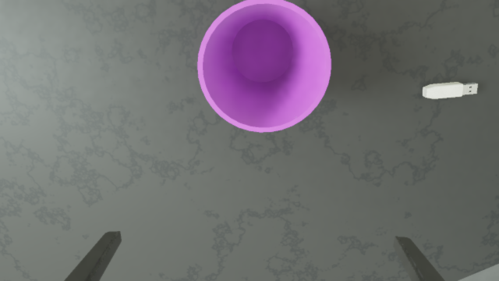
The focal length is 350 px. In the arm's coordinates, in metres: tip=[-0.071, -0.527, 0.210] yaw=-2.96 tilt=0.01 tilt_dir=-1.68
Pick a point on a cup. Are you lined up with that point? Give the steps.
Cup: at (264, 65)
Where the gripper would land: (257, 127)
Gap right in the picture ≈ 0.006 m
Gap up in the picture ≈ 0.025 m
Picture right, in the arm's axes = (cos(yaw), sin(yaw)) = (cos(-2.96), sin(-2.96)) = (-0.984, -0.181)
Picture up, in the arm's axes = (-sin(yaw), cos(yaw)) = (0.181, -0.984)
Move = gap right * picture right + gap up * picture up = 0.006 * (-0.984, -0.181) + 0.025 * (0.181, -0.984) = (-0.001, -0.026) m
New position = tip + move = (-0.071, -0.527) + (-0.001, -0.026) = (-0.072, -0.553) m
Distance to move = sqrt((-0.001)^2 + (-0.026)^2) = 0.026 m
Lined up (within 0.02 m)? 0.026 >= 0.02, so no
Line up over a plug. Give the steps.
Plug: at (449, 90)
Where the gripper would land: (257, 127)
Gap right in the picture ≈ 0.155 m
Gap up in the picture ≈ 0.007 m
Picture right, in the arm's axes = (cos(yaw), sin(yaw)) = (cos(-2.96), sin(-2.96)) = (-0.984, -0.181)
Picture up, in the arm's axes = (-sin(yaw), cos(yaw)) = (0.181, -0.984)
Move = gap right * picture right + gap up * picture up = 0.155 * (-0.984, -0.181) + 0.007 * (0.181, -0.984) = (-0.151, -0.035) m
New position = tip + move = (-0.071, -0.527) + (-0.151, -0.035) = (-0.222, -0.562) m
Distance to move = sqrt((-0.151)^2 + (-0.035)^2) = 0.155 m
Lined up already (within 0.02 m)? 0.155 >= 0.02, so no
